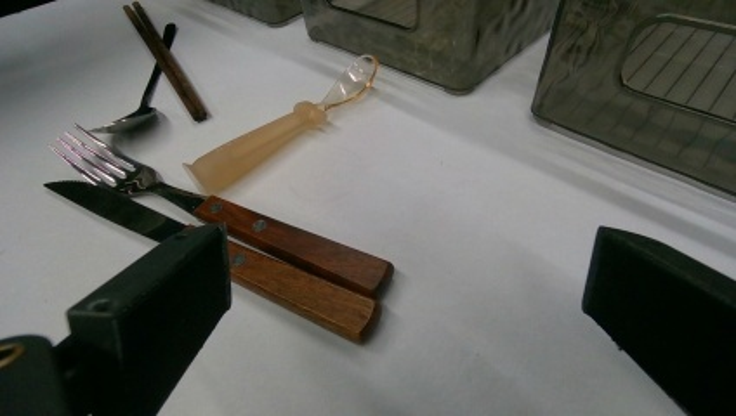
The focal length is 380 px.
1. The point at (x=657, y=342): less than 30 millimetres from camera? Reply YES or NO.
NO
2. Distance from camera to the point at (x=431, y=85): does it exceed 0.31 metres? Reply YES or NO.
NO
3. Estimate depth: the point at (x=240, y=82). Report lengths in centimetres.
26.4 centimetres
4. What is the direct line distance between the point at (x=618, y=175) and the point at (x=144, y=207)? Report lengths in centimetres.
22.4 centimetres
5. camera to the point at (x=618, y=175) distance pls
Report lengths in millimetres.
171 millimetres
